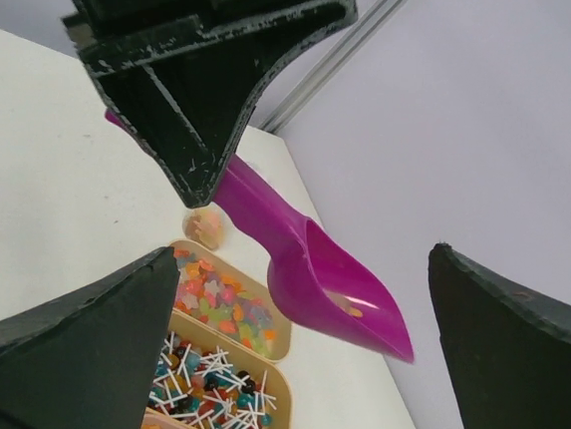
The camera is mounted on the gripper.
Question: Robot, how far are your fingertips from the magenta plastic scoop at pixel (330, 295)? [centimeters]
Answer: 9.6

